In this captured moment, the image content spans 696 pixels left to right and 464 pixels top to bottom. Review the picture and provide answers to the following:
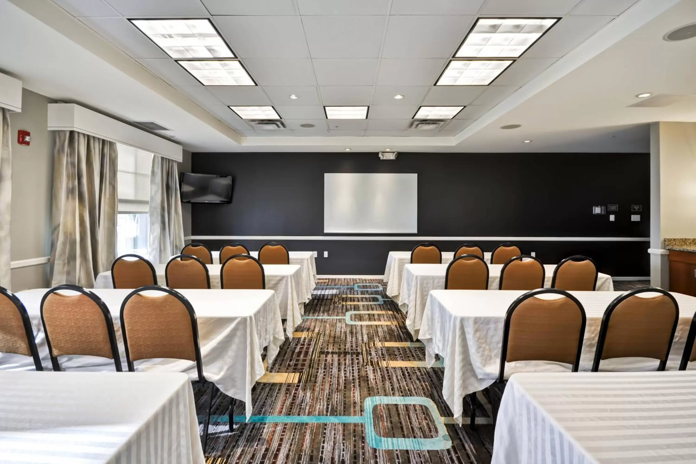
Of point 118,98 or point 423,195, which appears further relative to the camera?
point 423,195

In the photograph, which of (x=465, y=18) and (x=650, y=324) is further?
(x=465, y=18)

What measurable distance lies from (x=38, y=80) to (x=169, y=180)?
10.2ft

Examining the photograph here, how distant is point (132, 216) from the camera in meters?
5.91

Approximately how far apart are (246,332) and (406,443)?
1140 mm

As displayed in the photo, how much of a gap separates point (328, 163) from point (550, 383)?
697 cm

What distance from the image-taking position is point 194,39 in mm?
3066

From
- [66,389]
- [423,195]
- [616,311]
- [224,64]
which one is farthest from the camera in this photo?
[423,195]

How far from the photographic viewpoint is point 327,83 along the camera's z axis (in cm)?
405

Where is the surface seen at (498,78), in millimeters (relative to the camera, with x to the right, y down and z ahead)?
(1663, -1696, 3904)

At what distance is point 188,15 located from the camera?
8.79 feet

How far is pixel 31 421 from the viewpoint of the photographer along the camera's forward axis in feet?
3.10

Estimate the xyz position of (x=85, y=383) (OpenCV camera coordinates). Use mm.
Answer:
(-857, 494, 1155)

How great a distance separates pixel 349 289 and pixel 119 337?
4.80m

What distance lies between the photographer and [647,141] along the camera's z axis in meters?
6.50

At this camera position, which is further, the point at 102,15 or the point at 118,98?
the point at 118,98

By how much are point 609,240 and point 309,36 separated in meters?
7.95

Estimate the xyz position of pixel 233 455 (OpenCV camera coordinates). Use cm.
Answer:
(-64, 125, 197)

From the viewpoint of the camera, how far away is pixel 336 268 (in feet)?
25.8

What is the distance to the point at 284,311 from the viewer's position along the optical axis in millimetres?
3674

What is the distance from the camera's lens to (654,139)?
520cm

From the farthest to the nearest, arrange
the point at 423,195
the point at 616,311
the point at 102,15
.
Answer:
the point at 423,195, the point at 102,15, the point at 616,311

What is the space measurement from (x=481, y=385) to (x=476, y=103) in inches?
155
